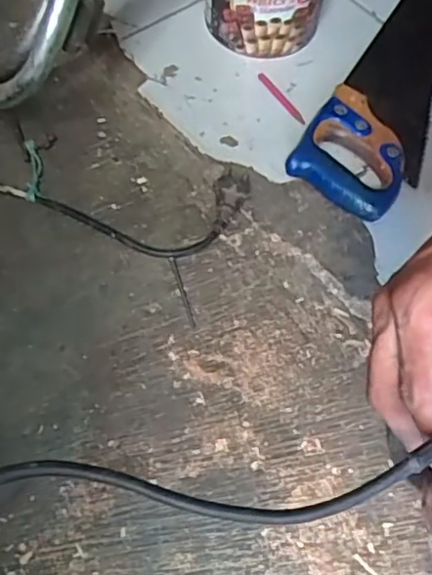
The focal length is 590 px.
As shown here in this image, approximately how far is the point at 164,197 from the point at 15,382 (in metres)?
0.23

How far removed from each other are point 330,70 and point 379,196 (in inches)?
7.56

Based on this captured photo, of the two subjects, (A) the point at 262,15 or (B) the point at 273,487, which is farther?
(A) the point at 262,15

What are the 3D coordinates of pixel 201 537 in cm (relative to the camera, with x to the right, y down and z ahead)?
(-1.1, 18.6, 43.7)

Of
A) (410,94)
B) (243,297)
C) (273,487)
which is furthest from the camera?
(410,94)

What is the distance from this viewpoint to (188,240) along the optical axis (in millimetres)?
558

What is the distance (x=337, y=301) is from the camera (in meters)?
0.54

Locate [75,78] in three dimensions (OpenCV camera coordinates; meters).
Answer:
(-0.154, -0.228, 0.651)

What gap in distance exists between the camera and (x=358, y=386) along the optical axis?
0.51 metres

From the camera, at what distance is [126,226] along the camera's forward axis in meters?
0.56

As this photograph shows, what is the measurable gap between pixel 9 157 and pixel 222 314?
0.27 meters

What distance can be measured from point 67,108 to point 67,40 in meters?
0.14

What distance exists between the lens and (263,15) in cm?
62.5

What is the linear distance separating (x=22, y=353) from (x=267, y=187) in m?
0.28

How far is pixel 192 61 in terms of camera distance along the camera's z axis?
658mm

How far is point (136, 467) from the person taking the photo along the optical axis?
455mm

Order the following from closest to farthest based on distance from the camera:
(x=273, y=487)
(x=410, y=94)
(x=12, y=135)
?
(x=273, y=487) → (x=12, y=135) → (x=410, y=94)

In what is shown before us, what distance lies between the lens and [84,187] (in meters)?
0.58

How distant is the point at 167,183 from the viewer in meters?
0.59

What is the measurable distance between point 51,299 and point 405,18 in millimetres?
535

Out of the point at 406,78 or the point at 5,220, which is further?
the point at 406,78

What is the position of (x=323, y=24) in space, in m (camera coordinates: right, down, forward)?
(0.123, -0.303, 0.703)
